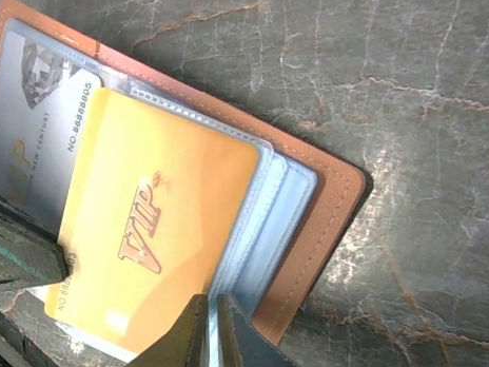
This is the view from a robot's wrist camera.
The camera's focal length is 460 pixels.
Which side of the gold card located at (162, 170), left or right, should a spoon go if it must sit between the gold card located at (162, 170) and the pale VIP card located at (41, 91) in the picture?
left

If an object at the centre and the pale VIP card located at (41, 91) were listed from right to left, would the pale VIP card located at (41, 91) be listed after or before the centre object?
after

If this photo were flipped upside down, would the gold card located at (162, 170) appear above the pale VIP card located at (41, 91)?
yes

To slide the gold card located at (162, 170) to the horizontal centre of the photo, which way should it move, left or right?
right

